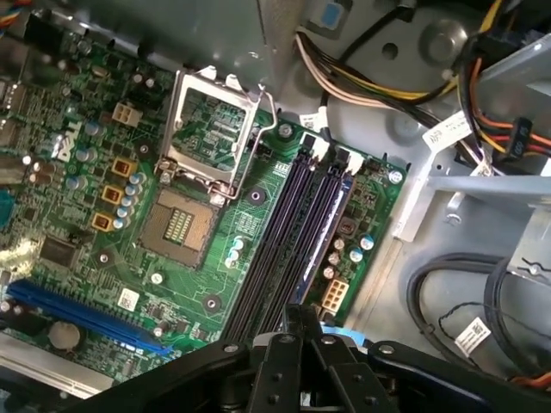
What's the range from the camera to point [251, 212]?
a) 10.7 cm
b) 21.3 cm
c) 42.4 cm
Answer: b
Depth reading at the CPU socket at [179, 227]?
a) 14.4 cm
b) 21.4 cm
c) 9.6 cm
Answer: b
Distance, the ram at [326, 233] to the CPU socket at [179, 227]?
a) 5.2 cm
b) 9.3 cm
Answer: b
Estimate how far from the lens the ram at [326, 233] is.
a) 18.4 cm
b) 32.0 cm
c) 6.0 cm
d) 10.5 cm
Answer: a
Tell me how far into the scene point [25, 140] sits, measured from the camera.
a) 10.8 cm
b) 21.3 cm
c) 42.0 cm
Answer: b
Can you estimate how far point [99, 92] is from point [157, 21]?
a) 4.7 cm
b) 8.3 cm
Answer: b
